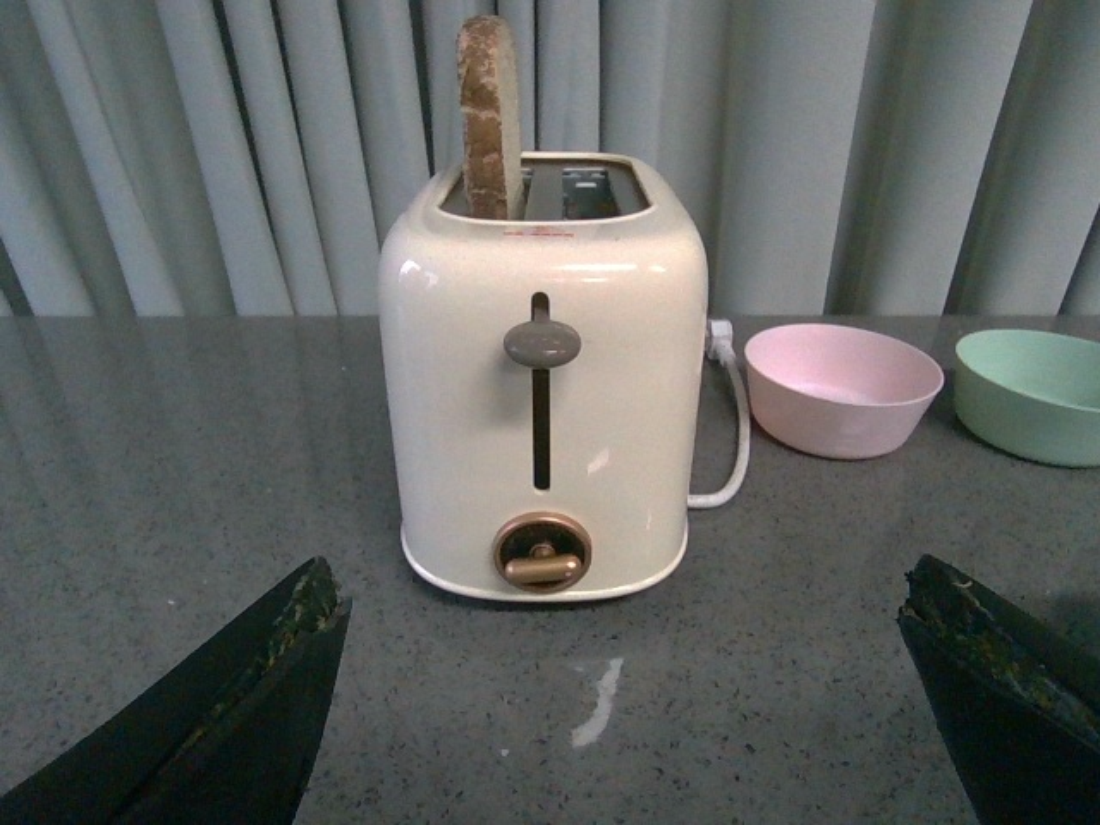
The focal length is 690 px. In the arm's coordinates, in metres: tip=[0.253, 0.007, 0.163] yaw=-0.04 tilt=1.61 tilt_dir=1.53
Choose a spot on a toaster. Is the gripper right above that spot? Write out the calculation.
Toaster: pixel (543, 334)
Spot straight below the gripper: below the picture
Gap right in the picture ~ -0.010 m
Gap up in the picture ~ 0.119 m
Picture right, in the arm's axes = (cos(yaw), sin(yaw)) = (cos(-0.04), sin(-0.04)) = (0.999, -0.040)
Picture up, in the arm's axes = (-sin(yaw), cos(yaw)) = (0.040, 0.999)
Move = gap right * picture right + gap up * picture up = -0.010 * (0.999, -0.040) + 0.119 * (0.040, 0.999) = (-0.005, 0.119) m
Goal = tip + move = (0.253, 0.007) + (-0.005, 0.119) = (0.248, 0.126) m
Distance to move = sqrt((-0.005)**2 + 0.119**2) = 0.119 m
Lined up (within 0.02 m)? 0.119 >= 0.02, so no
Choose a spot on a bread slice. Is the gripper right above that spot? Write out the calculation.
Bread slice: pixel (487, 50)
Spot straight below the gripper: below the picture
Gap right in the picture ~ -0.034 m
Gap up in the picture ~ 0.234 m
Picture right, in the arm's axes = (cos(yaw), sin(yaw)) = (cos(-0.04), sin(-0.04)) = (0.999, -0.040)
Picture up, in the arm's axes = (-sin(yaw), cos(yaw)) = (0.040, 0.999)
Move = gap right * picture right + gap up * picture up = -0.034 * (0.999, -0.040) + 0.234 * (0.040, 0.999) = (-0.025, 0.235) m
Goal = tip + move = (0.253, 0.007) + (-0.025, 0.235) = (0.228, 0.242) m
Distance to move = sqrt((-0.025)**2 + 0.235**2) = 0.236 m
Lined up (within 0.02 m)? 0.236 >= 0.02, so no
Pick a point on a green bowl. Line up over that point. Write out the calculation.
Green bowl: pixel (1040, 416)
Spot straight below the gripper: below the picture
Gap right in the picture ~ 0.275 m
Gap up in the picture ~ 0.264 m
Picture right, in the arm's axes = (cos(yaw), sin(yaw)) = (cos(-0.04), sin(-0.04)) = (0.999, -0.040)
Picture up, in the arm's axes = (-sin(yaw), cos(yaw)) = (0.040, 0.999)
Move = gap right * picture right + gap up * picture up = 0.275 * (0.999, -0.040) + 0.264 * (0.040, 0.999) = (0.285, 0.253) m
Goal = tip + move = (0.253, 0.007) + (0.285, 0.253) = (0.538, 0.260) m
Distance to move = sqrt(0.285**2 + 0.253**2) = 0.381 m
Already lined up (within 0.02 m)? 0.381 >= 0.02, so no
